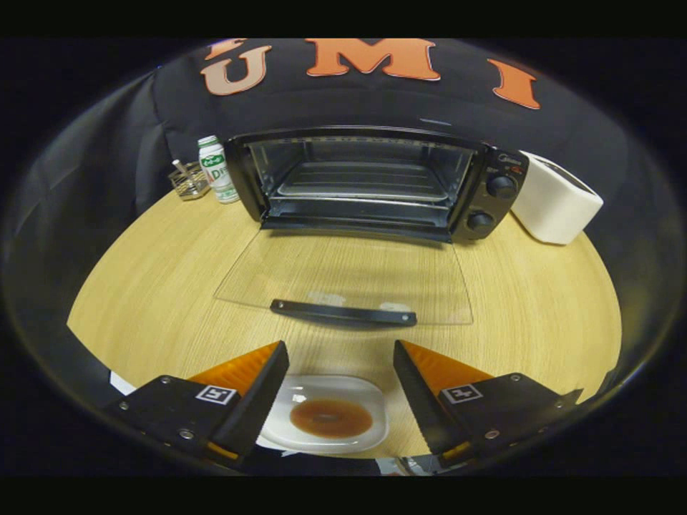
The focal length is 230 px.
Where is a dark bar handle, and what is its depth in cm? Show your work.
Location: (344, 313)
Endpoints: (269, 309), (417, 323)
Size in the image = sqrt((417 - 269)^2 + (323 - 309)^2) = 149 px
Real size ≈ 14.0 cm
Depth = focal length * real size / size in the image = 230 * 14.0 / 149 = 21.6 cm
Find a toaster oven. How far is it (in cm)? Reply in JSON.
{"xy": [372, 182], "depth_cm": 32.6}
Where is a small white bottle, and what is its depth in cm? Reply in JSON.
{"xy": [216, 170], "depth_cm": 37.9}
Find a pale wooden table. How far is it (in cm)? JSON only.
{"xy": [164, 287], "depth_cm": 29.3}
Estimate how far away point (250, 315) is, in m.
0.260
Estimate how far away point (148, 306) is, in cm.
27.0
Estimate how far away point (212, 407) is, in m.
0.062
